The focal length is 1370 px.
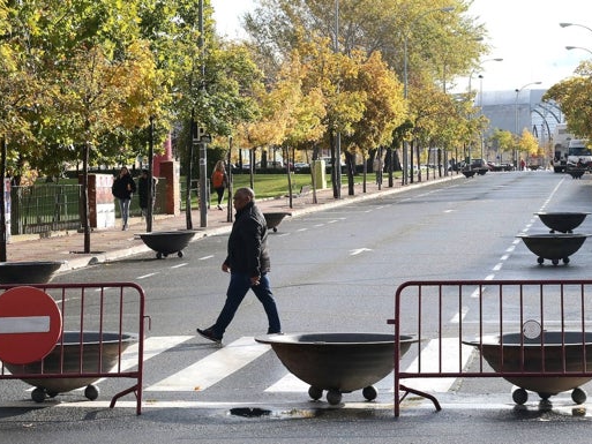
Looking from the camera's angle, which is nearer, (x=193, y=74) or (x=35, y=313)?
(x=35, y=313)

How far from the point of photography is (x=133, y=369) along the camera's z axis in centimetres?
1317

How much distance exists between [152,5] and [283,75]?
26.2 m

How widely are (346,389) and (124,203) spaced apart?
31948 millimetres

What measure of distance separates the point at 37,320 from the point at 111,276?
14.6 metres

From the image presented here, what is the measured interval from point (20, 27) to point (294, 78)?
3488cm

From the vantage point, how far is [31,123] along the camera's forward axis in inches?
1099

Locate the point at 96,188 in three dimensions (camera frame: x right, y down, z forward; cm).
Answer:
(-611, -102, 4191)

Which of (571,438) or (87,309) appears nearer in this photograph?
(571,438)

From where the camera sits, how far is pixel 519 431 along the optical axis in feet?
32.0

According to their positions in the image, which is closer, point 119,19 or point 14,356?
point 14,356

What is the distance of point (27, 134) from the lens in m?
25.9

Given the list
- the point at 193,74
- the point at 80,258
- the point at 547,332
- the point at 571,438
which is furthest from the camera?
the point at 193,74

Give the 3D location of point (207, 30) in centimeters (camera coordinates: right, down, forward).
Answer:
(-263, -566, 4046)

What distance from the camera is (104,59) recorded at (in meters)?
30.8

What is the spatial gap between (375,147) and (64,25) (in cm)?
4819

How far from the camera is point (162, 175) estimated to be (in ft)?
165

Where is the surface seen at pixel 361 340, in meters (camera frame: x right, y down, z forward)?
(0.54, 0.98, 11.26)

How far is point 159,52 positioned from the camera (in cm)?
3574

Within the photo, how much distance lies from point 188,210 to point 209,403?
2842cm

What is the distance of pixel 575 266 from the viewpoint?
25192 mm

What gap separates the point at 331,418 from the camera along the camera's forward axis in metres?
10.4

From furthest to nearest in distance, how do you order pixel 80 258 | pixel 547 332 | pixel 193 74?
1. pixel 193 74
2. pixel 80 258
3. pixel 547 332
